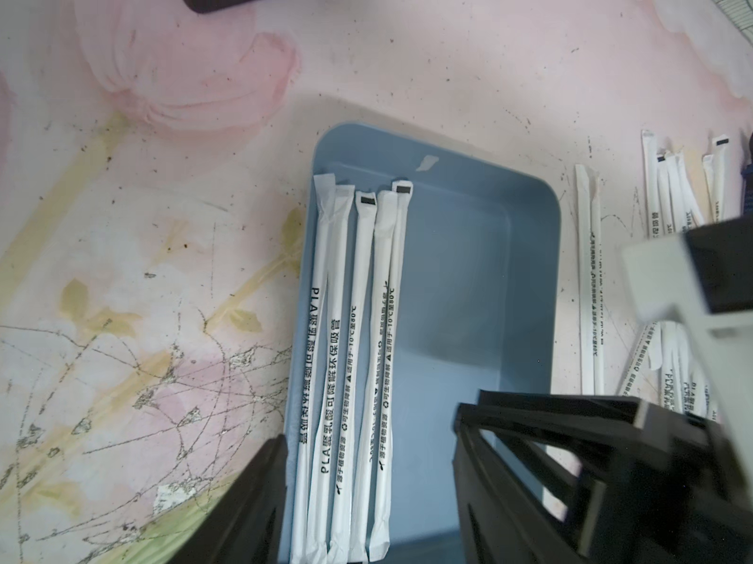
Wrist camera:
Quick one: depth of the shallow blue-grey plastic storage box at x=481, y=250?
25.2 cm
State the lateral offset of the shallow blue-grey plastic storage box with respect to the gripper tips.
Right by 8.5 cm
